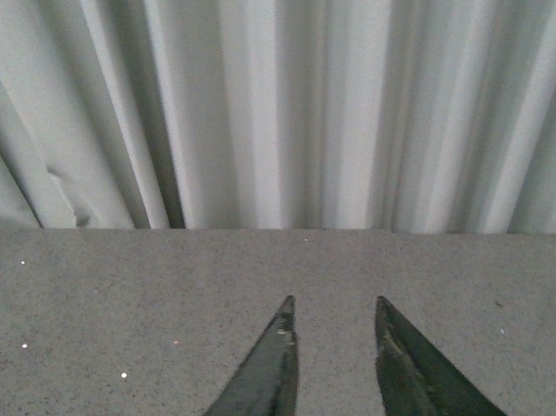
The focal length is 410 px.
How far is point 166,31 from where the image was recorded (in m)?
0.496

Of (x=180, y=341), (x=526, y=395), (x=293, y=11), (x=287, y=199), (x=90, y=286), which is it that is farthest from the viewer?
(x=287, y=199)

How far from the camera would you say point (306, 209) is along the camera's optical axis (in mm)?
657

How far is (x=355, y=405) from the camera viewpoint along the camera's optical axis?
1.247ft

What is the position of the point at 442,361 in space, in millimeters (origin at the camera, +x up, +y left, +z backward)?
(-29, -31, -74)

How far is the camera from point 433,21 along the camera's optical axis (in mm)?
499

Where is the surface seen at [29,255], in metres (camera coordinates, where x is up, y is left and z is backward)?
(-0.069, 0.364, -0.604)

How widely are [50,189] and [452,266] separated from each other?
1.993 ft

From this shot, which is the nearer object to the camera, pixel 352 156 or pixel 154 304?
pixel 154 304

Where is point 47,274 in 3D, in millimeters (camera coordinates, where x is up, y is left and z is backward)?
(-92, 316, -565)

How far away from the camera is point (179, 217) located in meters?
0.683

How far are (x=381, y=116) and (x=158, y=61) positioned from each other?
0.296 meters

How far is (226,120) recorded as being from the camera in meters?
0.596

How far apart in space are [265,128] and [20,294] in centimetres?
38.7

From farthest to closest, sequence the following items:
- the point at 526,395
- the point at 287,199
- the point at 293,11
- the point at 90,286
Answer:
the point at 287,199, the point at 90,286, the point at 293,11, the point at 526,395

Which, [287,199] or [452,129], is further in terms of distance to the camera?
[287,199]

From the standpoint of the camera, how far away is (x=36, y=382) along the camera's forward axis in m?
0.420

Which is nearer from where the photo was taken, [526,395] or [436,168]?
[526,395]

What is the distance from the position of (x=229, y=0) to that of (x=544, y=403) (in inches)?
21.80

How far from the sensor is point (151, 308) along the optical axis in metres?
0.503

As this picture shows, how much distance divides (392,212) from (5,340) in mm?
549

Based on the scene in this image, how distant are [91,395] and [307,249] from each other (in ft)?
1.051

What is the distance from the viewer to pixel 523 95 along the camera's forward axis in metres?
0.516
